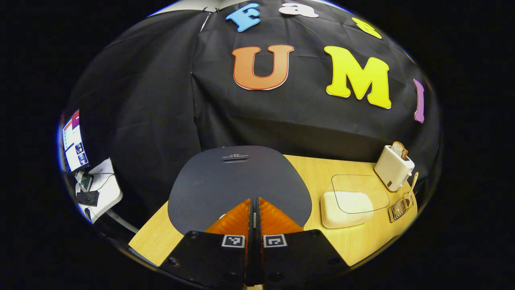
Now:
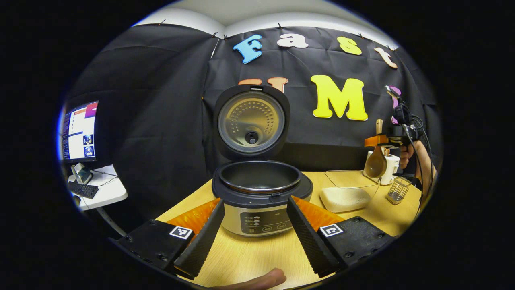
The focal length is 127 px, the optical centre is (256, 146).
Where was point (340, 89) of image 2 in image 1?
[362, 67]
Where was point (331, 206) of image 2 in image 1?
[328, 217]
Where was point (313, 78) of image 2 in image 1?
[327, 48]
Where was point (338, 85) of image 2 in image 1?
[359, 61]
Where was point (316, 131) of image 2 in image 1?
[328, 112]
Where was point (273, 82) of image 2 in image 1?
[275, 50]
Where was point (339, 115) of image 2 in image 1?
[359, 96]
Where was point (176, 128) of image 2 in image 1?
[164, 109]
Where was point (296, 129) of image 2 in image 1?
[302, 107]
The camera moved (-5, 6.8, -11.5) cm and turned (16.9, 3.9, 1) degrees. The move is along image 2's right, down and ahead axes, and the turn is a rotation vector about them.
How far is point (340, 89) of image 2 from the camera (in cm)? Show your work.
In image 1: (362, 67)
Lens distortion: too large to triangulate
Depth by eye ≈ 51.5 cm
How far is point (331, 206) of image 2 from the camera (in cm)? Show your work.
In image 1: (328, 217)
Lens distortion: too large to triangulate
Depth by eye ≈ 28.0 cm
